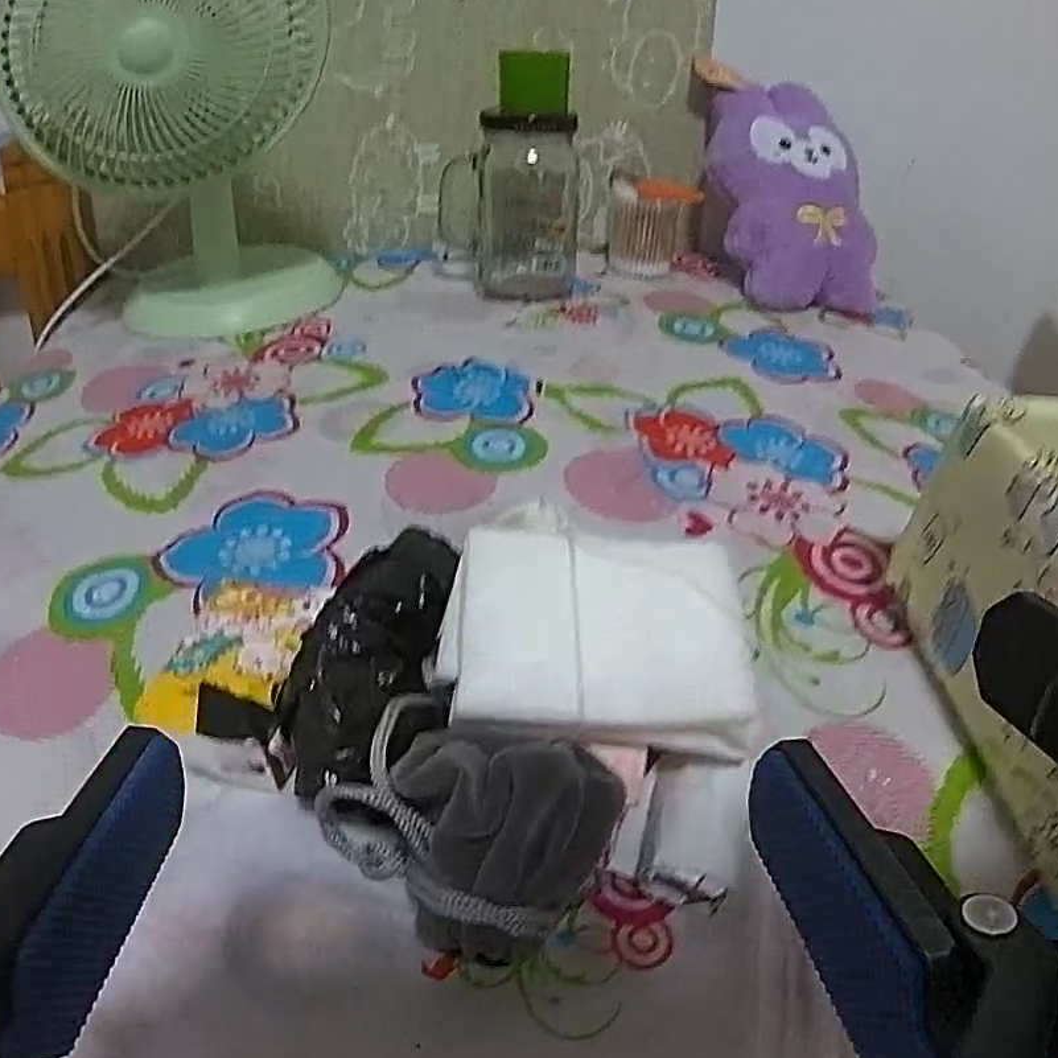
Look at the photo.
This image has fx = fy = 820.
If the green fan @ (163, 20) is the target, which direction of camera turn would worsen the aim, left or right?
Right.
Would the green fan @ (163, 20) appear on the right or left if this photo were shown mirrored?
Right.
